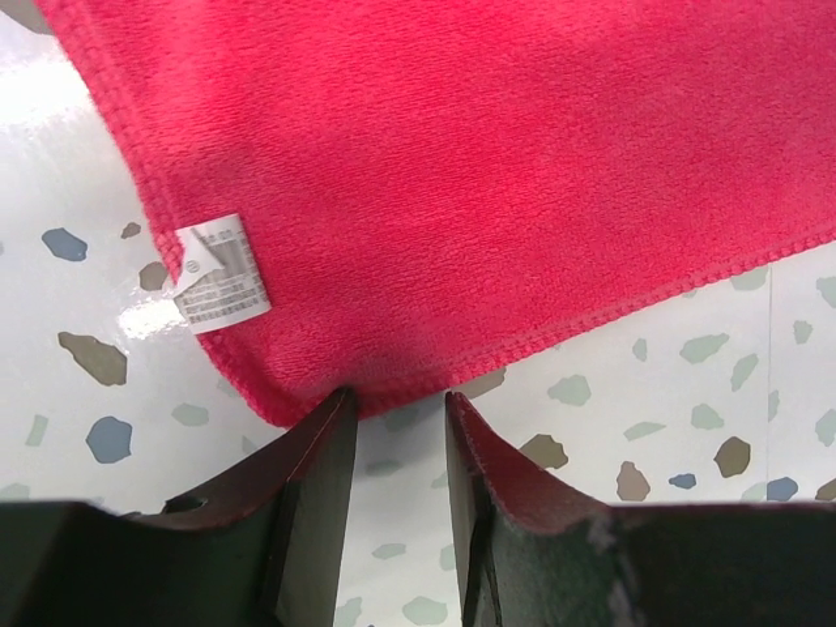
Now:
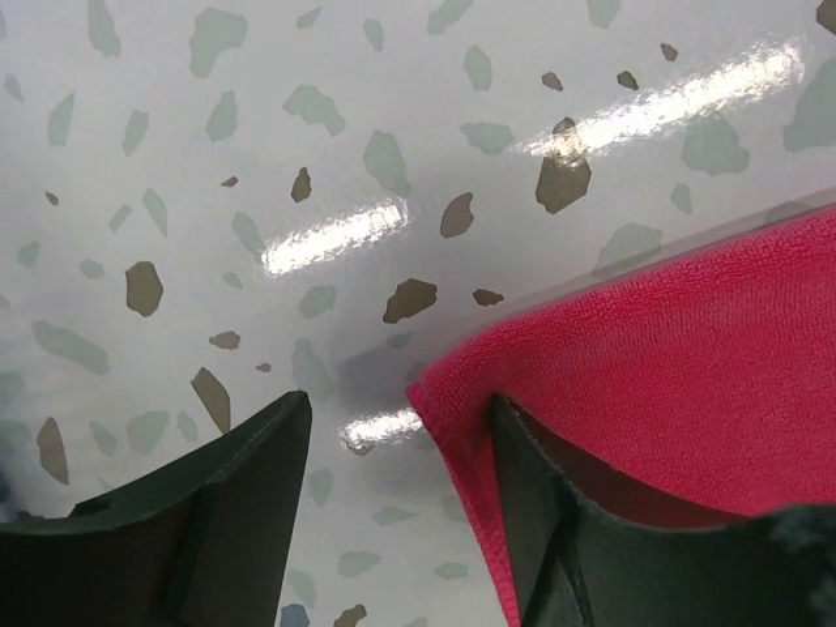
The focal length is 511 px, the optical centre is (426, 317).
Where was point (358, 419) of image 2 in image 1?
out of view
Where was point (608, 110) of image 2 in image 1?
out of view
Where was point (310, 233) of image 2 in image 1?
out of view
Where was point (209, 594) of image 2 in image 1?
on the gripper
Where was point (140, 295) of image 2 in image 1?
out of view
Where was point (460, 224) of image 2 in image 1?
out of view
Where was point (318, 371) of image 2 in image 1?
out of view
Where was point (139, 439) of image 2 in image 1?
out of view
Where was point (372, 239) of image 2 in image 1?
out of view
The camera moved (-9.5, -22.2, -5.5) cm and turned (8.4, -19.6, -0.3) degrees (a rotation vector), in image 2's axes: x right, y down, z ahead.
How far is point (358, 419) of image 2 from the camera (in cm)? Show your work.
Same point in image 1: out of view, so can't triangulate
Estimated depth ≈ 16.9 cm
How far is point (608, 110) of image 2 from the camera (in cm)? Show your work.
Same point in image 1: out of view, so can't triangulate
Estimated depth ≈ 13.7 cm
